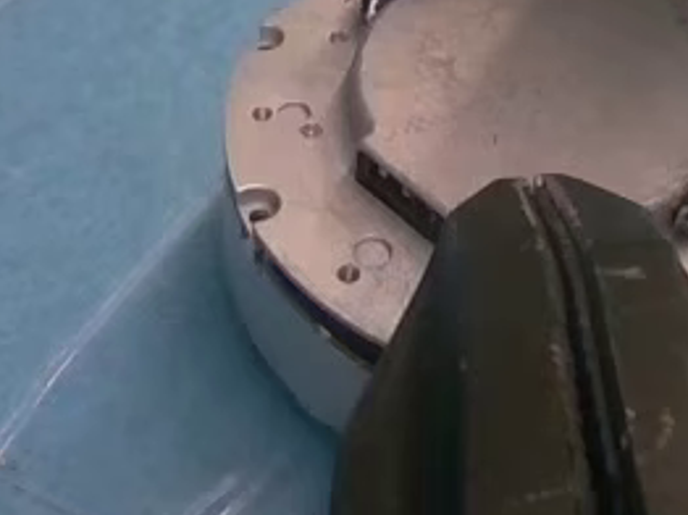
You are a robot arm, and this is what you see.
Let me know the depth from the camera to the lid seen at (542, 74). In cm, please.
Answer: The camera sees the lid seen at (542, 74) at a depth of 15.3 cm.
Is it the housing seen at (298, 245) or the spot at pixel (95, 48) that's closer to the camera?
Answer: Measured from the camera, the closer of the housing seen at (298, 245) and the spot at pixel (95, 48) is the housing seen at (298, 245).
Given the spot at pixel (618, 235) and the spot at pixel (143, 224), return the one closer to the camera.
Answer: Between the spot at pixel (618, 235) and the spot at pixel (143, 224), the one more in the foreground is the spot at pixel (618, 235).
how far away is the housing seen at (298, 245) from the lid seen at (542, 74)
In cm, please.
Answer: The distance separating the lid seen at (542, 74) and the housing seen at (298, 245) is roughly 4.5 cm.
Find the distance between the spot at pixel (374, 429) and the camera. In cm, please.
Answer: The estimated depth of the spot at pixel (374, 429) from the camera is 6.7 cm.
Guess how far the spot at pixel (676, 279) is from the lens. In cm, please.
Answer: The camera depth at the spot at pixel (676, 279) is 7.4 cm.
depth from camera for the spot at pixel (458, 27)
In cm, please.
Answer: From where the picture was taken, the spot at pixel (458, 27) is about 15.9 cm away.
